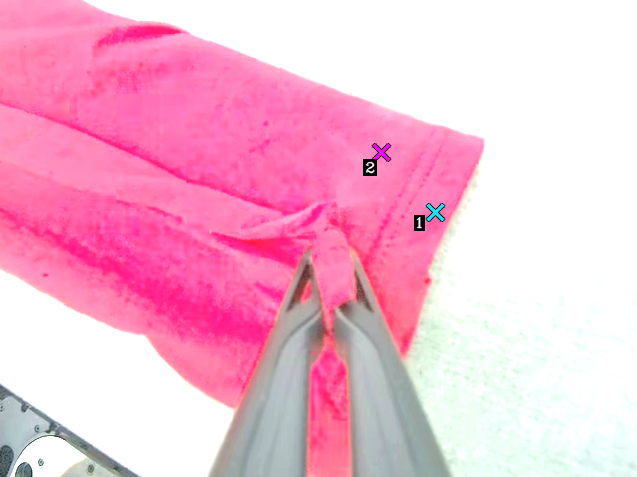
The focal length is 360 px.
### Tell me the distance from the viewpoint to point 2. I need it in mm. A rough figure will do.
128mm

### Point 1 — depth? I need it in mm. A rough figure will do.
124mm

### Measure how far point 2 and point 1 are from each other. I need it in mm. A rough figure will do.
29mm

